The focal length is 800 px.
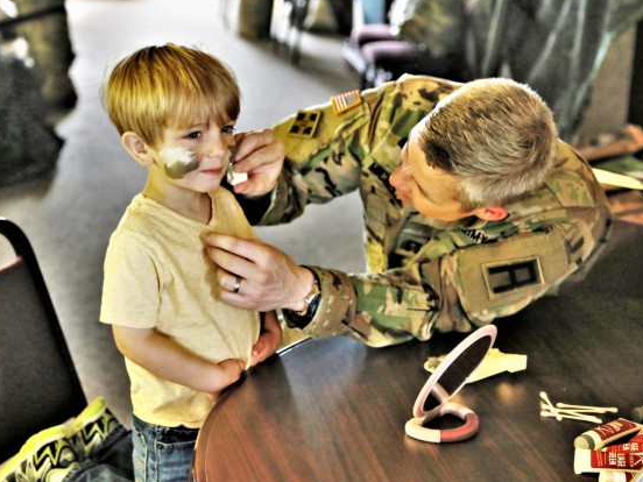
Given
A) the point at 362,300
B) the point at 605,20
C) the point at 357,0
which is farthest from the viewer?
the point at 357,0

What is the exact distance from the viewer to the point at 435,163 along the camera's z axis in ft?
4.19

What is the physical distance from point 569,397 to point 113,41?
13.9 ft

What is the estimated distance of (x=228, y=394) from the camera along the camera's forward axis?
1.19 meters

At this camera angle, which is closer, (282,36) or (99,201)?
(99,201)

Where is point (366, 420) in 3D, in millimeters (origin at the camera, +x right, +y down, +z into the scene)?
(64, 256, 1131)

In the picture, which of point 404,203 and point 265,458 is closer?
point 265,458

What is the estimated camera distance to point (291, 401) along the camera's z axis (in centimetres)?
117

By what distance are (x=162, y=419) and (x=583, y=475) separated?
0.64 metres

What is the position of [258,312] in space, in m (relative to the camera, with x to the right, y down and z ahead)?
(-0.10, 0.12, 1.31)

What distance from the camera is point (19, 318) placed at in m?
1.40

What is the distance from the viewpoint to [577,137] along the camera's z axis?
10.5ft

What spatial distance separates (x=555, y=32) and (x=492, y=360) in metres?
2.09

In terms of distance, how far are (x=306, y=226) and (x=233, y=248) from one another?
2.16 meters

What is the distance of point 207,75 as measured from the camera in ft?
3.57

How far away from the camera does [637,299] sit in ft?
4.71

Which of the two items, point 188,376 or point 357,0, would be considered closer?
point 188,376

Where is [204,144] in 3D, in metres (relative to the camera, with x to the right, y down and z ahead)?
(-0.16, -0.13, 1.11)

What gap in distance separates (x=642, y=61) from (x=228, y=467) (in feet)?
9.06

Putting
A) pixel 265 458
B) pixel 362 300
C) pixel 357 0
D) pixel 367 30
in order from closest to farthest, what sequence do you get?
pixel 265 458, pixel 362 300, pixel 367 30, pixel 357 0

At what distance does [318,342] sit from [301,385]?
0.12 m

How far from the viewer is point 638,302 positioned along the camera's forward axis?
1429mm

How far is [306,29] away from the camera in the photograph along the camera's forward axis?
18.5ft
